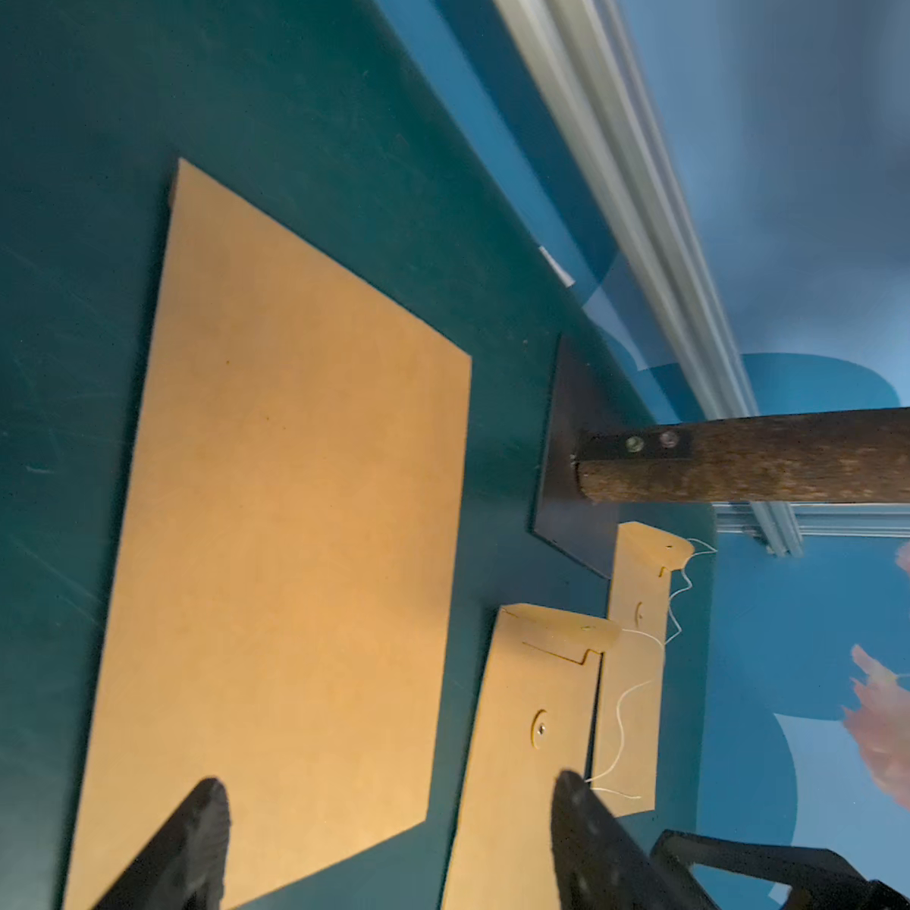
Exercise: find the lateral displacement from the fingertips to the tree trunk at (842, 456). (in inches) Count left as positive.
-9.6
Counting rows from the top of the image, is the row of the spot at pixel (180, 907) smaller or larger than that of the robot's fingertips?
Larger.
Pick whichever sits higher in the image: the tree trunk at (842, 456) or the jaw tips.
The tree trunk at (842, 456).
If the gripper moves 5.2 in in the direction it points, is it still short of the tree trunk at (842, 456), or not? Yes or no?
Yes.
